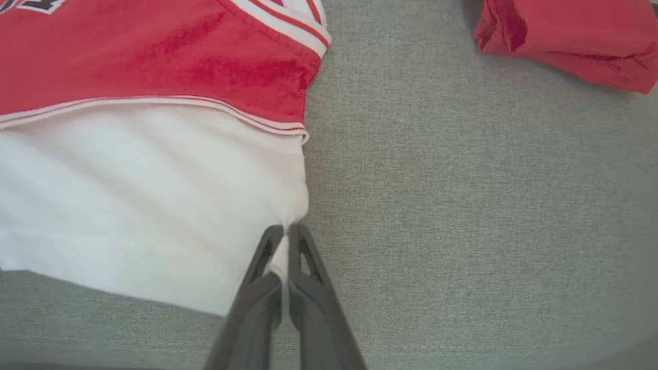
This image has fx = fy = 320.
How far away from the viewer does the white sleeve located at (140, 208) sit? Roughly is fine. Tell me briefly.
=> That's 143 millimetres.
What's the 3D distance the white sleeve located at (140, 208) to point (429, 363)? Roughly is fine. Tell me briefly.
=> Approximately 188 millimetres.
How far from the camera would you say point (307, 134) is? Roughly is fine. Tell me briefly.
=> Somewhere near 191 millimetres.
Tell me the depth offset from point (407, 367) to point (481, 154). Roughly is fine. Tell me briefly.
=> 35 millimetres, approximately.
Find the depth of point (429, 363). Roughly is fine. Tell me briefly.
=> The camera is 190 millimetres from point (429, 363).
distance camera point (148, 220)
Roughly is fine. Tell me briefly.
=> About 142 millimetres from the camera.
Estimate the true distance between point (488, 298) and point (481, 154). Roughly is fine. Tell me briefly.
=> About 93 millimetres apart.
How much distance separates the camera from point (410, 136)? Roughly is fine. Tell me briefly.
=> About 217 millimetres.
